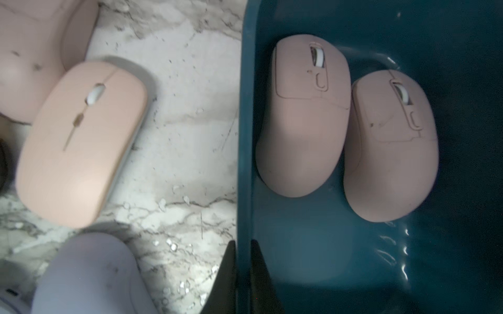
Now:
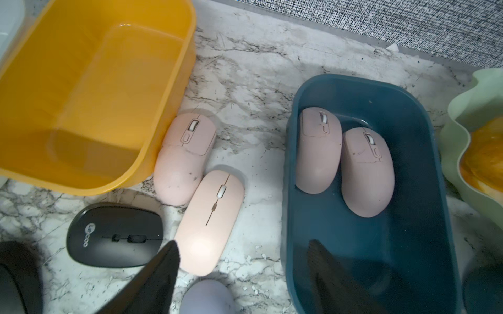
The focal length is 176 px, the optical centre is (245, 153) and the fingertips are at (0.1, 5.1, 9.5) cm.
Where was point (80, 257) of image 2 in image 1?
out of view
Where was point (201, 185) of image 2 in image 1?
[61, 83]
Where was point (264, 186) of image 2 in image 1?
[191, 95]
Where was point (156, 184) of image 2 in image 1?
out of view
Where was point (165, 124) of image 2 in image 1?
out of view
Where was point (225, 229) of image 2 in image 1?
[105, 157]
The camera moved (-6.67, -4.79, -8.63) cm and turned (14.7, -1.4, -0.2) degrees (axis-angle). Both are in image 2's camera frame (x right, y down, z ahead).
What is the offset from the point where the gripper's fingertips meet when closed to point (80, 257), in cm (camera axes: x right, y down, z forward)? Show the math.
In image 1: out of view, so can't triangulate
Depth ≈ 17.4 cm
Right of the camera ≈ -16.3 cm
Down from the camera ≈ 9.6 cm
From the fingertips = (right, down, depth) - fingertips = (-16.3, 9.6, 17.4) - (0.1, 5.1, 9.5) = (-16.4, 4.5, 7.9) cm
If I closed now, would that point be between the fingertips? no
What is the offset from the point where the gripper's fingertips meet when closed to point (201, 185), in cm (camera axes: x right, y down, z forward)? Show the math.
In image 1: (61, 83)
Lens distortion: small
Corrected for the turn = (61, 83) rotated by (-14.7, 1.4, 0.2) degrees = (81, 132)
Disparity in x = 81 - 201 = -120 px
Pixels from centre = 81 - 245 = -164 px
Depth = (focal length × move right - pixels from centre × move ahead) / disparity = (176 × (-6.67) - (-164) × (-8.63)) / (-120) = (-1173.92 - 1415.32) / (-120) = -2589.24 / (-120) = 21.6 cm
Right of the camera ≈ -5.4 cm
Down from the camera ≈ 3.6 cm
From the fingertips = (right, down, depth) - fingertips = (-5.4, 3.6, 21.6) - (0.1, 5.1, 9.5) = (-5.5, -1.5, 12.1) cm
If I closed now, would that point be between the fingertips? no
